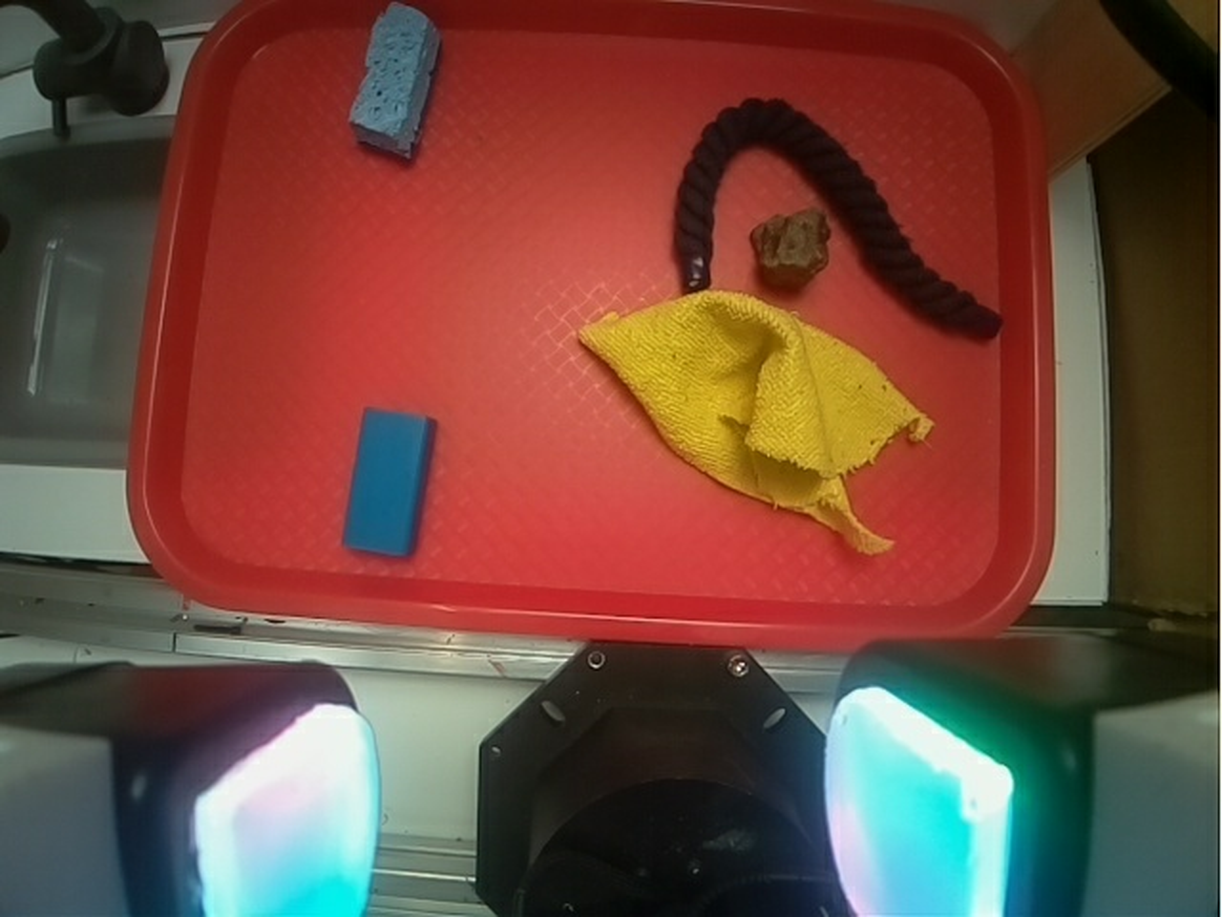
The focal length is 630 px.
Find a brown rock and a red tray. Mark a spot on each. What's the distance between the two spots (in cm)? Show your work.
Brown rock: pixel (789, 245), depth ≈ 26.6 cm
Red tray: pixel (575, 602), depth ≈ 27.2 cm
Gap in the image plane ≈ 17.9 cm
Depth gap = 27.2 − 26.6 = 0.6 cm
Total distance = √(gap in the image plane² + depth gap²) = √(17.9² + 0.6²) = 17.9 cm
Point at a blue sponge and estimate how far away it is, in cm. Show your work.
Location: (396, 79)
Edge pixels: (364, 72), (431, 89)
Apparent size = √((431 − 364)² + (89 − 72)²) = 69 px
Actual size ≈ 3.0 cm
Distance = focal length × actual size ÷ apparent size = 630 × 3.0 ÷ 69 = 27.4 cm
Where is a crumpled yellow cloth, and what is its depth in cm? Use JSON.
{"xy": [766, 407], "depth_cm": 25.6}
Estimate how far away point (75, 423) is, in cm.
29.0
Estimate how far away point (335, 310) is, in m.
0.290
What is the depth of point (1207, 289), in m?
0.235
